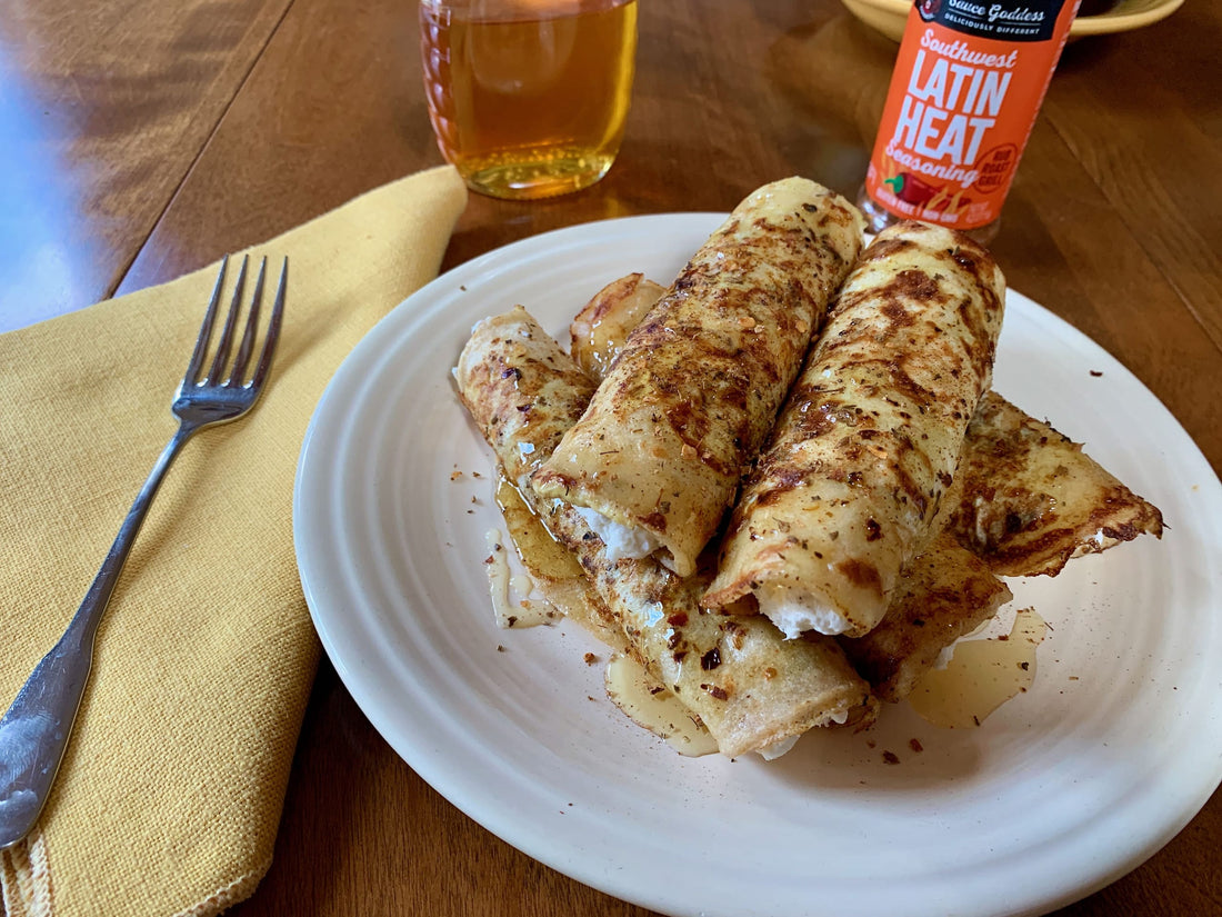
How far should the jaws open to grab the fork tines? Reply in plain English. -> Width-wise, the fork tines comes in at 2.5 centimetres.
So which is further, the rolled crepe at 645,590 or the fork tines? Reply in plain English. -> Comparing the fork tines and the rolled crepe at 645,590, the more distant object is the fork tines.
